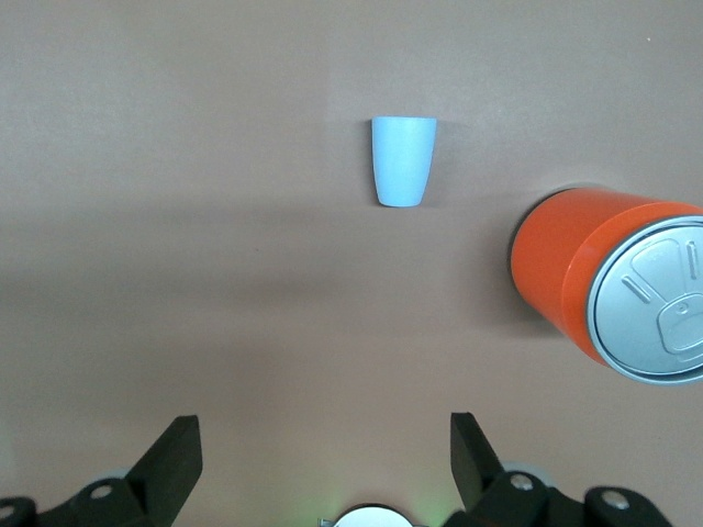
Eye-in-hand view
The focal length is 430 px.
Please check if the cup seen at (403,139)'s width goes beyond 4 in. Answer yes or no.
no
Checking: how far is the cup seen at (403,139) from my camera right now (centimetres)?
48.7 cm
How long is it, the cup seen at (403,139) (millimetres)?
106 mm
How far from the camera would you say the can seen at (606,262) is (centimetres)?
37.9 cm
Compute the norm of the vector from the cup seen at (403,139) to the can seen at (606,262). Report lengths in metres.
0.246 m
